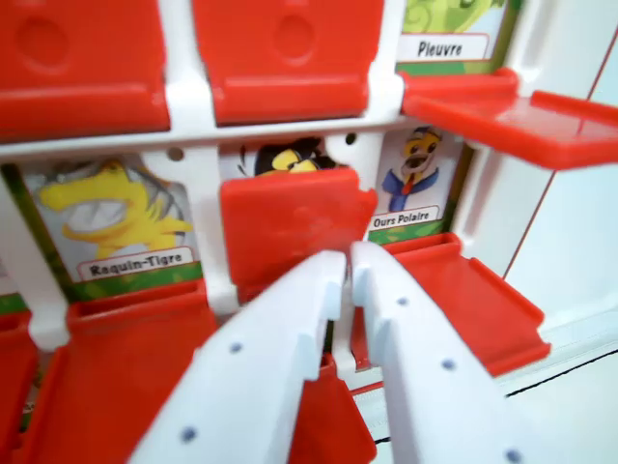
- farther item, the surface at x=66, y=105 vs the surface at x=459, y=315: surface at x=459, y=315
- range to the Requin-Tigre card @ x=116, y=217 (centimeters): 6.4
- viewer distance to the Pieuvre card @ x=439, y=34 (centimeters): 6.2
